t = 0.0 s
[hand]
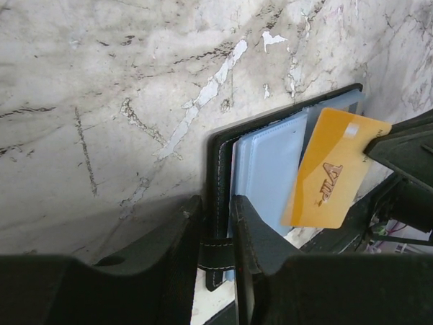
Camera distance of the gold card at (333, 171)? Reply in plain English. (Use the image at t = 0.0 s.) I'd estimate 206mm.
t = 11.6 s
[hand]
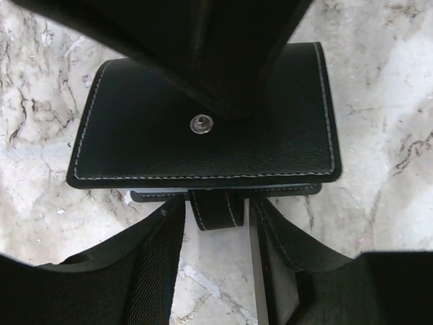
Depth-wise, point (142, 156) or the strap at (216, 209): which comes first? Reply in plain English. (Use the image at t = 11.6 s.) The closer one is point (142, 156).
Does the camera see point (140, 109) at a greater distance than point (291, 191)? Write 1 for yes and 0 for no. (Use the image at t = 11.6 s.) 0
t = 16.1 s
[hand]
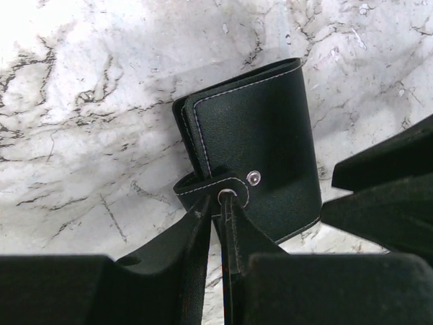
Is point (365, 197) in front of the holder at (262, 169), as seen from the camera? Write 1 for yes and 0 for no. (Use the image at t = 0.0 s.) 0
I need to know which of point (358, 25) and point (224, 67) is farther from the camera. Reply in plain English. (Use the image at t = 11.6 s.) Point (358, 25) is farther.
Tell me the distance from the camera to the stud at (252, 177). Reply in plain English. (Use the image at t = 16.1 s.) That's 169mm.
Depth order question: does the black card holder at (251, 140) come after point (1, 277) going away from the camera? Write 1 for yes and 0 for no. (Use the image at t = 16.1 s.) 1
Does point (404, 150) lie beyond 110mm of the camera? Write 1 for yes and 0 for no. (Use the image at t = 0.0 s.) 1
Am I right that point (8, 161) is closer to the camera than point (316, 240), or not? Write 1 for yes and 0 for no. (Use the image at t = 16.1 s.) 1
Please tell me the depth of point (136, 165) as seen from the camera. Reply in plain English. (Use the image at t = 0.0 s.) Around 121mm.
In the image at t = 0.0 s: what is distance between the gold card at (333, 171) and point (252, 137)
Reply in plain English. Close to 85mm.
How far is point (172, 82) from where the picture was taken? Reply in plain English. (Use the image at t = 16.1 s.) Around 159mm.
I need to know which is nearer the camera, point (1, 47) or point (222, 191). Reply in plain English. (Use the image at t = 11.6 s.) Pretty sure it's point (222, 191).
